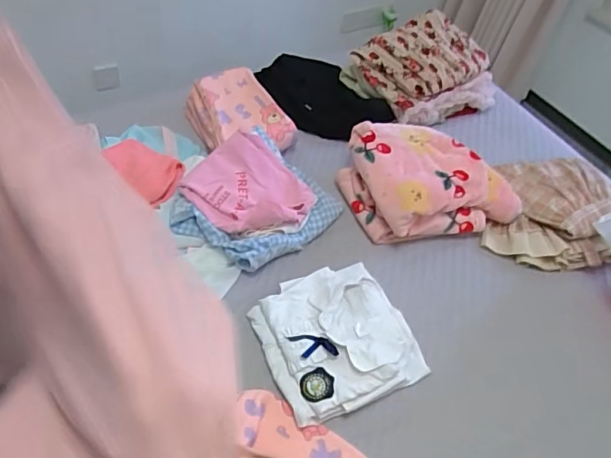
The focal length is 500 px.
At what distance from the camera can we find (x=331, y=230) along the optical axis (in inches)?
42.13

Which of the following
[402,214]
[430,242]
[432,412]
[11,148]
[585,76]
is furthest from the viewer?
[585,76]

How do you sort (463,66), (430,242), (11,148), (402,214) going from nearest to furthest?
(11,148)
(402,214)
(430,242)
(463,66)

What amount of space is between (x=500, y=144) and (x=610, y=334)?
57.3 centimetres

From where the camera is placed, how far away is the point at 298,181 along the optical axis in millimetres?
1065

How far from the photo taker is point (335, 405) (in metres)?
0.83

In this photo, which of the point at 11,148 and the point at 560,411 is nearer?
the point at 11,148

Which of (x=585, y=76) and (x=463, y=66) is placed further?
(x=585, y=76)

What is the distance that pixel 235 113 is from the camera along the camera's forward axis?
1.14m

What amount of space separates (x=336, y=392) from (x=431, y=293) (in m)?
0.32

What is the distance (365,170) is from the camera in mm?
1055

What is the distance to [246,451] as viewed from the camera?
2.496 ft

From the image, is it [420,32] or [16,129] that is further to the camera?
[420,32]

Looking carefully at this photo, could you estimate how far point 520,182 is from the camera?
1.18 meters

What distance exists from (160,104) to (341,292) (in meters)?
0.70

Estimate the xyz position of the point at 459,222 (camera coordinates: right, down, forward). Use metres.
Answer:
(0.313, -0.018, 1.085)

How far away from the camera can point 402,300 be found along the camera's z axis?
1.02 m

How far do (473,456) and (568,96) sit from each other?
1679 mm

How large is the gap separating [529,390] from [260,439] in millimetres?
488

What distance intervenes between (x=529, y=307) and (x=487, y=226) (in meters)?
0.18

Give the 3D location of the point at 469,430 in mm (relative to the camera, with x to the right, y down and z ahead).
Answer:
(264, 330, 895)

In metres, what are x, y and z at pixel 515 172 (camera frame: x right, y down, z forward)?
(0.478, -0.137, 1.211)

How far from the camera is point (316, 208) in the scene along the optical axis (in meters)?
1.06
